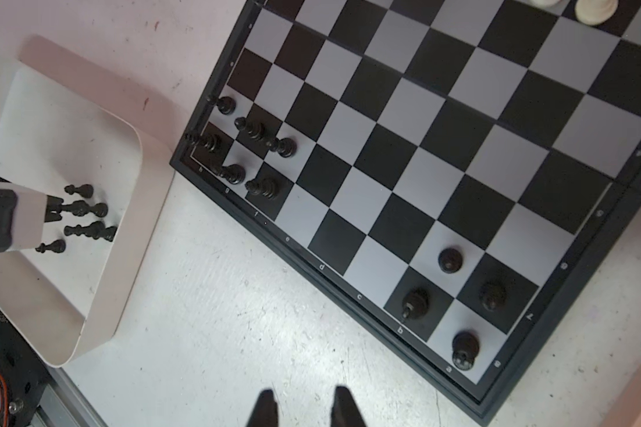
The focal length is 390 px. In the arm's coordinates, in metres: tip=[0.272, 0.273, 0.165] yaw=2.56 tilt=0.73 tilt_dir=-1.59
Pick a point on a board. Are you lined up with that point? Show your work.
Board: at (488, 126)
Going straight down, the gripper lands at: (400, 318)
Error right in the image ≈ 0.049 m
Error up in the image ≈ 0.093 m
Image right, in the arm's axes = (cos(yaw), sin(yaw)) = (cos(2.56), sin(2.56)) = (-0.836, 0.549)
Image up, in the arm's axes = (-sin(yaw), cos(yaw)) = (-0.549, -0.836)
Move = error right * image right + error up * image up = 0.049 * (-0.836, 0.549) + 0.093 * (-0.549, -0.836) = (-0.092, -0.051) m
New position = tip + move = (0.272, 0.273) + (-0.092, -0.051) = (0.180, 0.222) m
Distance to move = sqrt((-0.092)^2 + (-0.051)^2) = 0.105 m
Lined up (within 0.02 m)? 0.105 >= 0.02, so no
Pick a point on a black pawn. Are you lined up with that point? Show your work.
Black pawn: at (465, 344)
Going straight down, the gripper lands at: (400, 318)
Error right in the image ≈ 0.032 m
Error up in the image ≈ -0.009 m
Image right, in the arm's axes = (cos(yaw), sin(yaw)) = (cos(2.56), sin(2.56)) = (-0.836, 0.549)
Image up, in the arm's axes = (-sin(yaw), cos(yaw)) = (-0.549, -0.836)
Move = error right * image right + error up * image up = 0.032 * (-0.836, 0.549) + (-0.009) * (-0.549, -0.836) = (-0.022, 0.025) m
New position = tip + move = (0.272, 0.273) + (-0.022, 0.025) = (0.250, 0.298) m
Distance to move = sqrt((-0.022)^2 + 0.025^2) = 0.033 m
Lined up (within 0.02 m)? 0.033 >= 0.02, so no
